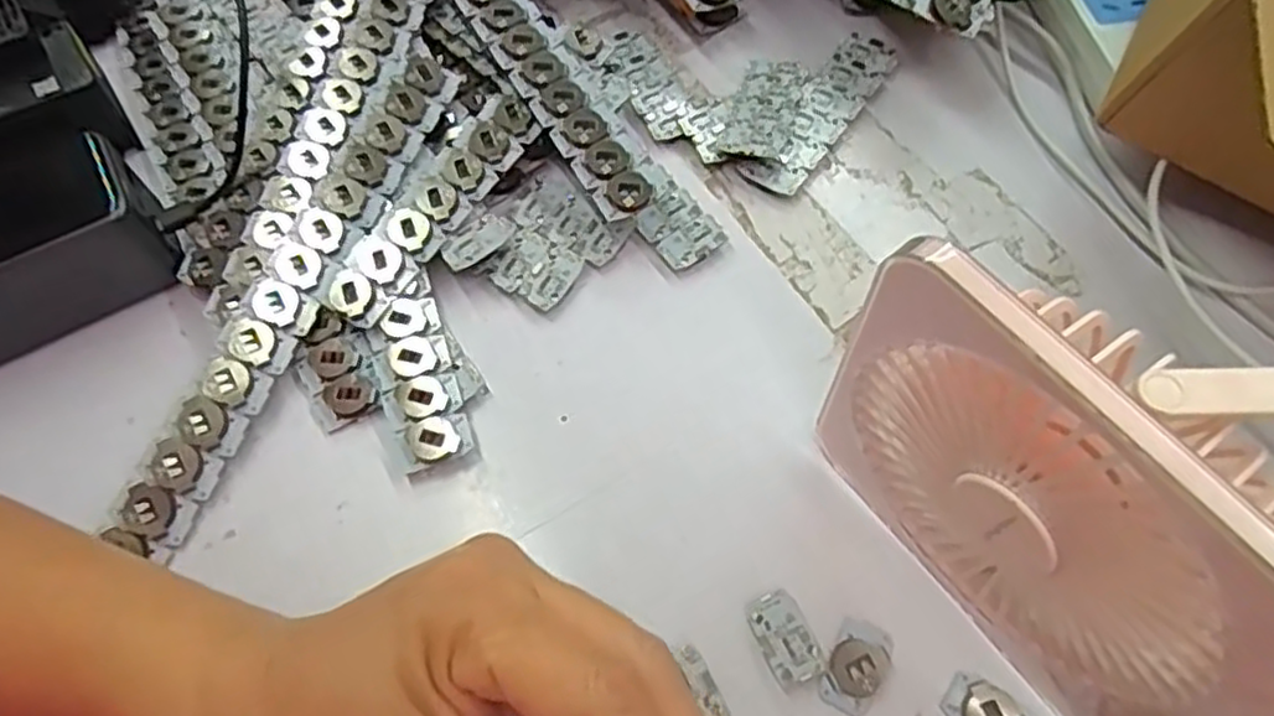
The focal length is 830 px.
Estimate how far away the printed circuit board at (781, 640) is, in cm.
28.5
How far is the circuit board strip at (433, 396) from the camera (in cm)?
33.2
